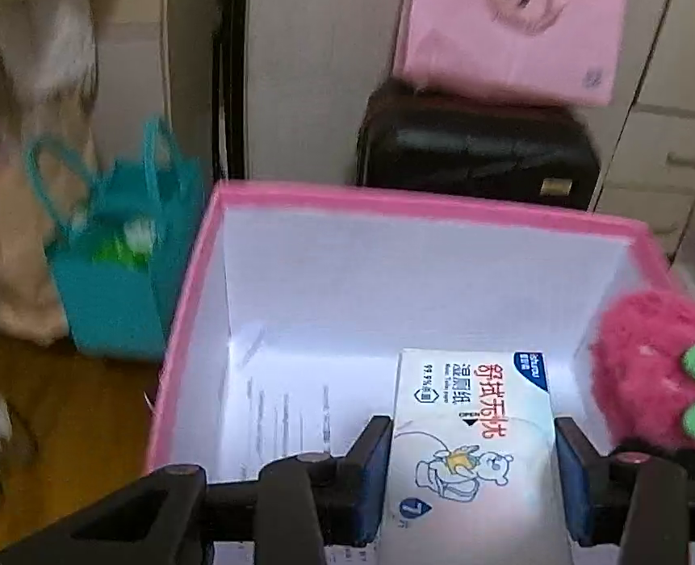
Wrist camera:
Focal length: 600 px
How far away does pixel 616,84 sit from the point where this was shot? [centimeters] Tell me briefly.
From where the picture was taken, pixel 616,84 is about 97.5 cm away.

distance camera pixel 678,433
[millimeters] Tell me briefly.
Looking through the camera, pixel 678,433 is about 129 mm away.

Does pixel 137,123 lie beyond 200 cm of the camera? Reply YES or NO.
NO

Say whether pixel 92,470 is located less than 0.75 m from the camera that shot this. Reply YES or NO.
NO

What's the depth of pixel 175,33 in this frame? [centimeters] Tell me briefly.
The camera sees pixel 175,33 at a depth of 102.7 cm.

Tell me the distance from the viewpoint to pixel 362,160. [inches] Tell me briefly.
The range from the camera to pixel 362,160 is 34.8 in.

